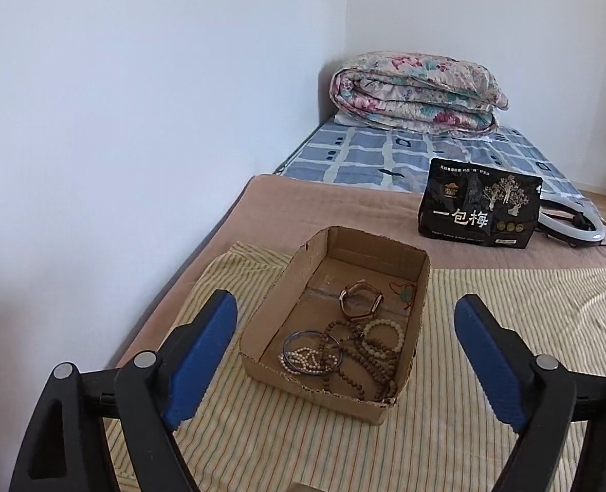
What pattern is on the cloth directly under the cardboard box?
It has thin coloured stripes on a pale yellow background.
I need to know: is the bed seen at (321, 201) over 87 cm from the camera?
No.
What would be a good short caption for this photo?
Box of bracelets on a bed
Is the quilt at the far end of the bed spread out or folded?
Folded into a pile
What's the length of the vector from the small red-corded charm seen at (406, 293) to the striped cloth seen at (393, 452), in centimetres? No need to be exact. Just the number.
24
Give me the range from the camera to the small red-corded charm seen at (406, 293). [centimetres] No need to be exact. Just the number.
45
